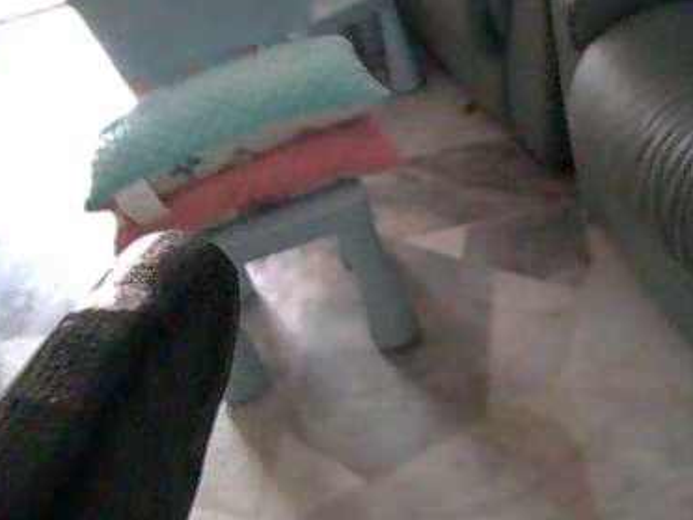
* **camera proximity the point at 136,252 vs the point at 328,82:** point at 136,252
